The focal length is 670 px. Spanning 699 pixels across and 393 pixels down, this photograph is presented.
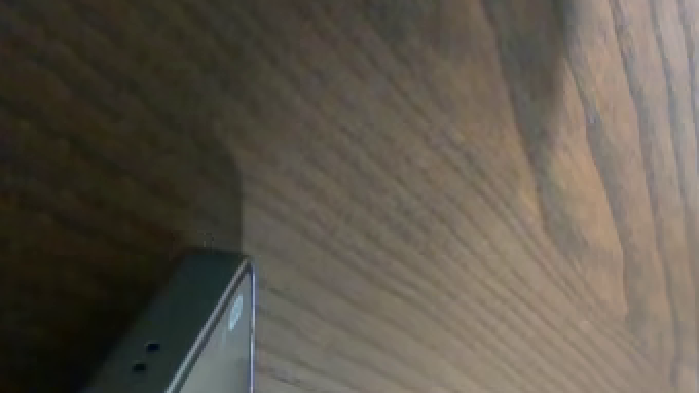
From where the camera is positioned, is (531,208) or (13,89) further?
(531,208)

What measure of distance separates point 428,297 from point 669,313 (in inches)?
5.92

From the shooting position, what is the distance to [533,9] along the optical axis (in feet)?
0.37

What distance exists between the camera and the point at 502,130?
123 millimetres

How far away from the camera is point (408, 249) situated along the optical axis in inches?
4.70

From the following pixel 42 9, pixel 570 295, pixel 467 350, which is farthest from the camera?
pixel 570 295

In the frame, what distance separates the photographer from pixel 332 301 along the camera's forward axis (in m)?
0.11

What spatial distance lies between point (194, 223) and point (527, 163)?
0.07 m

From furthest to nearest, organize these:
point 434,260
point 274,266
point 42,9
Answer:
point 434,260 > point 274,266 > point 42,9

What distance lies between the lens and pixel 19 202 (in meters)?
0.07

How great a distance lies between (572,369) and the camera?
7.67 inches

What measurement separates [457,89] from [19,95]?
0.06 meters

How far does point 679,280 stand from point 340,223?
0.565 ft

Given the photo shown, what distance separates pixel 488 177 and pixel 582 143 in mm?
32

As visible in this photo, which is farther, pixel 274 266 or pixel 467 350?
pixel 467 350

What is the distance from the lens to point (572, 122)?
137 mm

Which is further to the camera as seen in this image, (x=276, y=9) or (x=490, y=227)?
(x=490, y=227)

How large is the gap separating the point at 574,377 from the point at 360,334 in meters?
0.11

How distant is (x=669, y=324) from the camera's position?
0.790 feet

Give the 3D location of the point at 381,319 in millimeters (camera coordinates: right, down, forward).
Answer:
(6, 23, 123)

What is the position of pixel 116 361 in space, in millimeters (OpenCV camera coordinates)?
(-25, 18, 75)

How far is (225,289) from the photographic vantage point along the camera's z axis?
8.3 cm

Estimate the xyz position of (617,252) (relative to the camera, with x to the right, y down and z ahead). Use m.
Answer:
(0.076, 0.016, 0.180)
